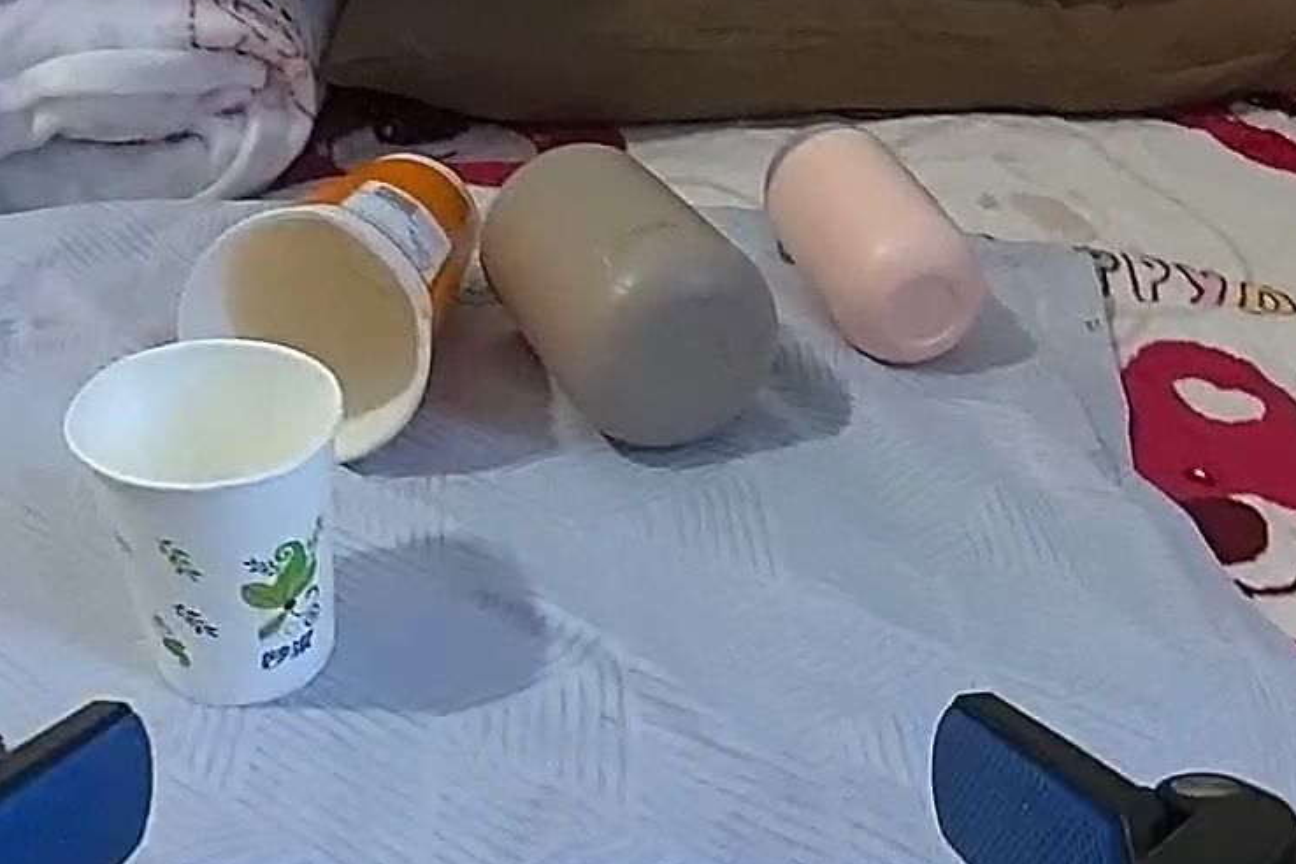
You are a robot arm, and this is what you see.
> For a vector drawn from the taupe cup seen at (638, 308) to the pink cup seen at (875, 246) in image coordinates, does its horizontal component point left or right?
Right.
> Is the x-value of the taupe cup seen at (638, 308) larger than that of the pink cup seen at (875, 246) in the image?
No.
